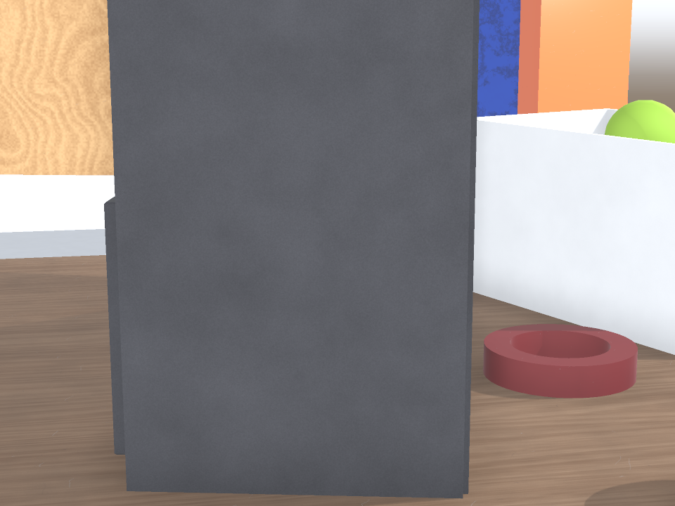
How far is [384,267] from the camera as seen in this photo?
0.657m

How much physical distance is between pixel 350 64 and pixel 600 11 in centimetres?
227.4

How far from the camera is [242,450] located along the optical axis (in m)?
0.684

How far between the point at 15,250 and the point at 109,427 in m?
4.349

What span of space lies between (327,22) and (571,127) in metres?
0.654

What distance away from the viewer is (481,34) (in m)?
2.980

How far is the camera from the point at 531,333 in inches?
37.08

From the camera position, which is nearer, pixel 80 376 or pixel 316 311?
pixel 316 311

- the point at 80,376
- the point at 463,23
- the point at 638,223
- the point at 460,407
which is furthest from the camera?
the point at 638,223

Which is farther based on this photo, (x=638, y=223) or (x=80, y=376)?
(x=638, y=223)

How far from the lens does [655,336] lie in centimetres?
97.8

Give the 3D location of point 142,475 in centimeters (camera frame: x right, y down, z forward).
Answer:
(-11.4, 13.0, 69.1)

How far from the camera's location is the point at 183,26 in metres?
0.637

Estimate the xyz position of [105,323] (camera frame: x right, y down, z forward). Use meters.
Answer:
(-0.208, 0.063, 1.059)

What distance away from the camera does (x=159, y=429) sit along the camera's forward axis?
0.684 meters

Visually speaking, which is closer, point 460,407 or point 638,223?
point 460,407

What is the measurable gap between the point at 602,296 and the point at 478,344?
121mm

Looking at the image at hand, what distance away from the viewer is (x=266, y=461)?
0.685 m

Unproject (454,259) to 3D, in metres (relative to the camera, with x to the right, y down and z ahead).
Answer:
(0.065, 0.004, 0.654)

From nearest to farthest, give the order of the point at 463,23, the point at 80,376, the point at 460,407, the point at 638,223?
1. the point at 463,23
2. the point at 460,407
3. the point at 80,376
4. the point at 638,223

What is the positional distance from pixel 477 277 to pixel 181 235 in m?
0.554

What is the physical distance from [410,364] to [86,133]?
0.740ft

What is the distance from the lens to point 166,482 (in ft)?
2.266
